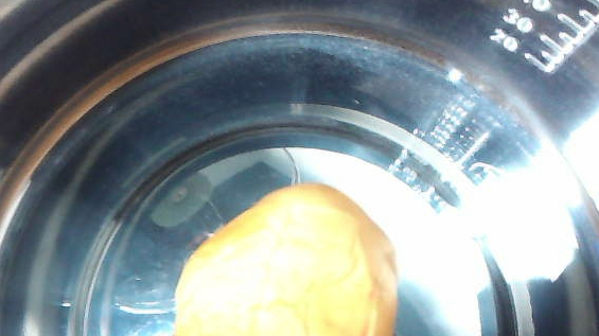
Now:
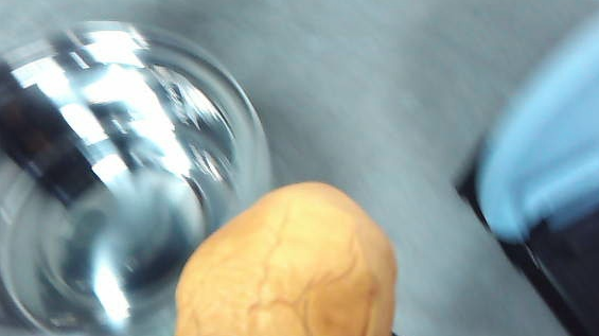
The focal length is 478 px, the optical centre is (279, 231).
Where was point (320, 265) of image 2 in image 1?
moved
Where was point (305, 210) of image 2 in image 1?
moved
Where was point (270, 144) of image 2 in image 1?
out of view
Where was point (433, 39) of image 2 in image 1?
out of view
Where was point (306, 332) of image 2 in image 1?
moved
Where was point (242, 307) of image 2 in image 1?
moved
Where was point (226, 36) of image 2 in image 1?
out of view
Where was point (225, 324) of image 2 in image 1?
moved
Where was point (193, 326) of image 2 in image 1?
moved
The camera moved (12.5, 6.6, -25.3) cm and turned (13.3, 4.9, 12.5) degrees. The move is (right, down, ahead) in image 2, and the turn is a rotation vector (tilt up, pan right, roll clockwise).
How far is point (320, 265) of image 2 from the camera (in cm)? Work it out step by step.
Match in image 1: it moved, so can't triangulate
Depth by eye ≈ 9.2 cm
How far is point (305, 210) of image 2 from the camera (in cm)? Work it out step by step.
Match in image 1: it moved, so can't triangulate
Depth by eye ≈ 9.9 cm
